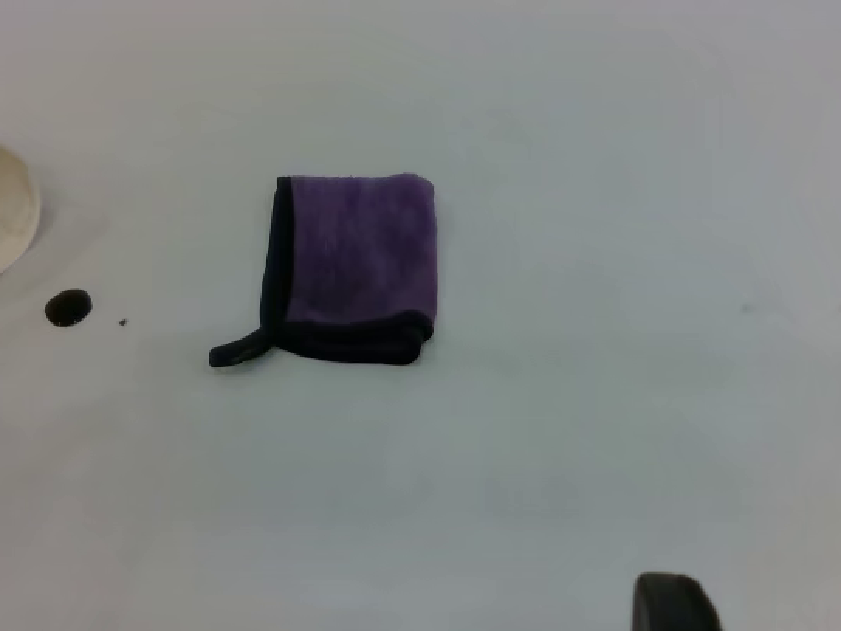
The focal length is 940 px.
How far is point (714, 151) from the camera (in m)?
0.634
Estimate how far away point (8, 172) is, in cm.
61.3
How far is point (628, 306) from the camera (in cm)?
57.1
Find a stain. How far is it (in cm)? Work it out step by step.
Position in the image: (68, 309)
Edges: (48, 318), (89, 297)
Span in pixels = √((89 - 48)² + (318 - 297)²) = 46 px
Actual span ≈ 2.7 cm
Depth = focal length · actual span / span in pixels = 940 · 2.7 / 46 = 55.2 cm
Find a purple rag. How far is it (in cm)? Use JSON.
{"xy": [350, 255], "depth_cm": 57.4}
